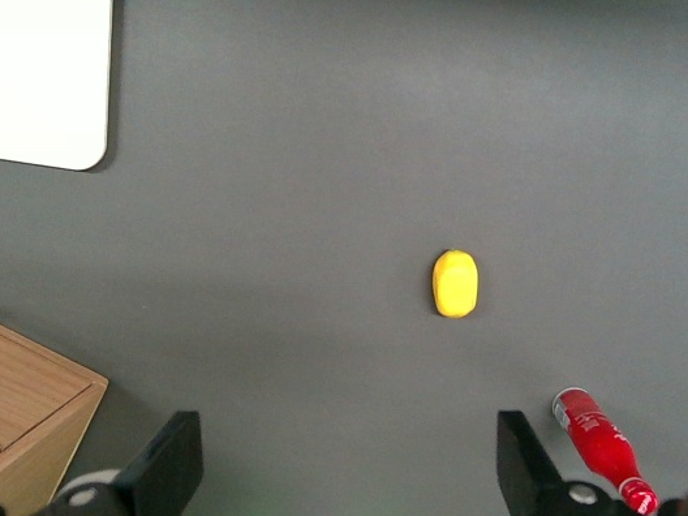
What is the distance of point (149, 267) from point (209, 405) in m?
0.192

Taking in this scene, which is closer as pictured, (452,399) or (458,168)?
(458,168)

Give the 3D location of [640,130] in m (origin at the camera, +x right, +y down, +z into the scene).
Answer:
(0.344, -0.147, 0.555)

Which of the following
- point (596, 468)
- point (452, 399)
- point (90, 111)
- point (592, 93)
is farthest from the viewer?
point (452, 399)

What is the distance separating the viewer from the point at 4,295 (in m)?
0.644

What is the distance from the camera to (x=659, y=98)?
54.6cm

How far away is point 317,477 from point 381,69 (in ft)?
1.711

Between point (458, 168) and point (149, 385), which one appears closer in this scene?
point (458, 168)

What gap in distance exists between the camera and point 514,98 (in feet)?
1.828

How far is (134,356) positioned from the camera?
2.135ft

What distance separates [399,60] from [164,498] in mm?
528

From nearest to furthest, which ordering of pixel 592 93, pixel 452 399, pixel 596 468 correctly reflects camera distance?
pixel 596 468, pixel 592 93, pixel 452 399

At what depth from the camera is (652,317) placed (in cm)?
60.0

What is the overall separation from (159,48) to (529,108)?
425 millimetres

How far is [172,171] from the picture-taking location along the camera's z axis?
23.59 inches

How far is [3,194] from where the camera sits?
2.027ft

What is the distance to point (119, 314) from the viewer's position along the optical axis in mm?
641

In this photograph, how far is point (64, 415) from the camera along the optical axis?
1.883 ft

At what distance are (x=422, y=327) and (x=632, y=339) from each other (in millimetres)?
265

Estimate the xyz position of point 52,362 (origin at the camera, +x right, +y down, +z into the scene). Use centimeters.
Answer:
(-35.5, 12.8, 63.4)

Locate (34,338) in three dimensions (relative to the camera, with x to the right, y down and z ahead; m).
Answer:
(-0.388, 0.101, 0.653)

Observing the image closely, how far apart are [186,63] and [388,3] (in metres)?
0.236
